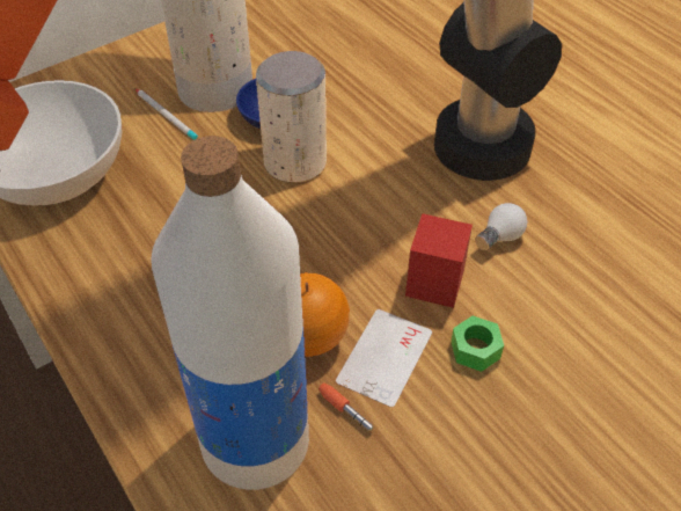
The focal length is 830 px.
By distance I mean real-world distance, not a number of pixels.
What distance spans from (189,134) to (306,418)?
396 millimetres

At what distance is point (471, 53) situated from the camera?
767 millimetres

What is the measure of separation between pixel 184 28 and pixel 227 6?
0.166 ft

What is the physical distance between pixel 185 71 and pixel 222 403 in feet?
1.540

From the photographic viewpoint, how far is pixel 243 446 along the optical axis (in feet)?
1.917

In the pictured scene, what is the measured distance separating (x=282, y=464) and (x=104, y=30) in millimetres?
788

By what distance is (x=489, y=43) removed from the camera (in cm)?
74.6

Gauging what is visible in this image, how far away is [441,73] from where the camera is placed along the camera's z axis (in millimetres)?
971

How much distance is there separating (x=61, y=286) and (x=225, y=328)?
352 millimetres

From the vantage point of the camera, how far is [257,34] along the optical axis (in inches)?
40.27

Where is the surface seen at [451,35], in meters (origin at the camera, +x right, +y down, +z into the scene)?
(0.104, -0.207, 0.781)

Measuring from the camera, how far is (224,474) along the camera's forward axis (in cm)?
63.0

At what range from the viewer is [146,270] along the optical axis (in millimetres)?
779

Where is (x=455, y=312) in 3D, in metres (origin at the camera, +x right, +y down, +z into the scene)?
(0.103, 0.051, 0.749)

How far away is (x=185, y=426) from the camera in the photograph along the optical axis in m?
0.673

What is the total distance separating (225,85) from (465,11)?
285mm

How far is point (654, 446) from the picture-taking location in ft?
2.186

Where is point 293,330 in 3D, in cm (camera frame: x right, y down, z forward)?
(-3.0, 4.7, 51.8)
